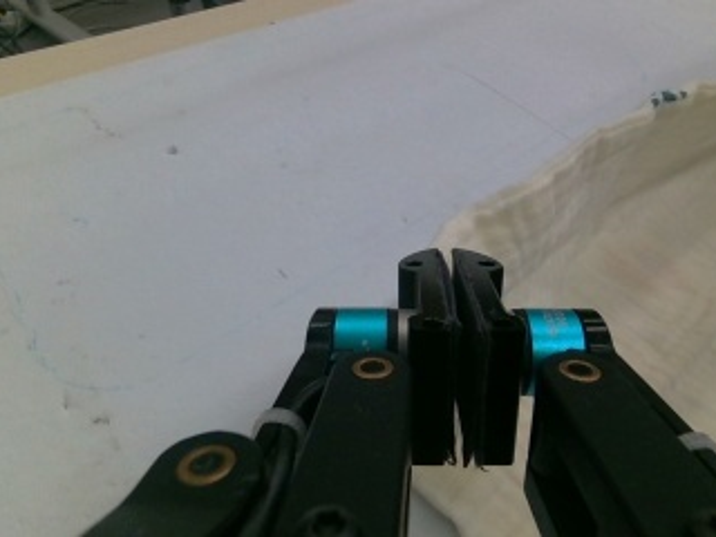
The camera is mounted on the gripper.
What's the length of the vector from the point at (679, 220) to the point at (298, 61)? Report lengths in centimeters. About 25.0 centimeters
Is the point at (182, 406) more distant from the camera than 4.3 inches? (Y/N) Y
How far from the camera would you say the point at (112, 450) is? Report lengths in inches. About 6.5 inches
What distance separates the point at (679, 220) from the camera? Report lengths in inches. About 9.6 inches
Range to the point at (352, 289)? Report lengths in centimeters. About 20.9 centimeters
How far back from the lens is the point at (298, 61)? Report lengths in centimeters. About 32.3 centimeters
